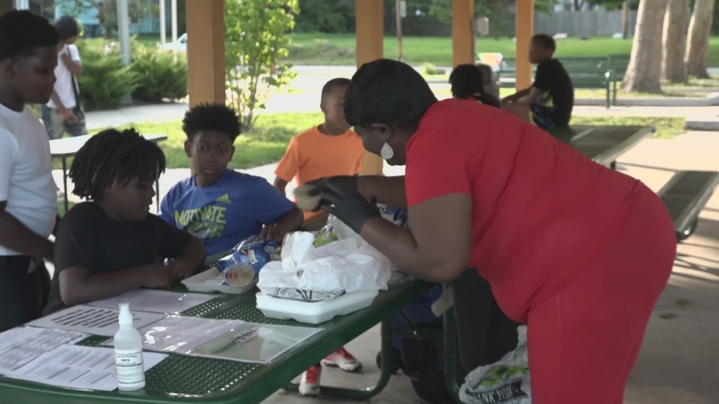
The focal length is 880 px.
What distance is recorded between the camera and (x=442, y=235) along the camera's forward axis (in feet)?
6.59

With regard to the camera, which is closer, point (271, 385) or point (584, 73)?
point (271, 385)

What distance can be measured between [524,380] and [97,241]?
50.8 inches

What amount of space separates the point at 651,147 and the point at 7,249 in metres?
10.6

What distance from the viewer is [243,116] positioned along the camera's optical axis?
1257cm

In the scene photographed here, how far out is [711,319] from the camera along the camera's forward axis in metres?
4.90

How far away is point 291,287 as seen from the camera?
7.41 feet

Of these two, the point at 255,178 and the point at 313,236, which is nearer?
the point at 313,236

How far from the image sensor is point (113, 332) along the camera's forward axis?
2.17 meters

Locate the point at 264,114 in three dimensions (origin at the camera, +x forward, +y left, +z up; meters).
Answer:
(15.50, 1.67, 1.54)

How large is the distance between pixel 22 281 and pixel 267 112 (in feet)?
44.1

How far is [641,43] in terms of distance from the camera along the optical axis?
59.1ft

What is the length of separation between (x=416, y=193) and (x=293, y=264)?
478mm

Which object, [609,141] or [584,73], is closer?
[609,141]

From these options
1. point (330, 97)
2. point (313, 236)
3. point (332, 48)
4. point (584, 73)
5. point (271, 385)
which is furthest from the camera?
point (332, 48)

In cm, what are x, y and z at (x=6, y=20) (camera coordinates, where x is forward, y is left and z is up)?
(265, 106, 55)

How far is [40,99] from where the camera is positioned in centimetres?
269

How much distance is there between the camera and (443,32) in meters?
43.8

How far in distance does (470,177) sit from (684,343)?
9.67 feet

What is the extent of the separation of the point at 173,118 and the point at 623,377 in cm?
1306

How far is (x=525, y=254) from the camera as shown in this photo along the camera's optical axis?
210 cm

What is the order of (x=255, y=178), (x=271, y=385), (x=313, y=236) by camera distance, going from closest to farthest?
(x=271, y=385) < (x=313, y=236) < (x=255, y=178)

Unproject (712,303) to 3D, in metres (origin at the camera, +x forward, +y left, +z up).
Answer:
(5.23, -2.10, -0.60)
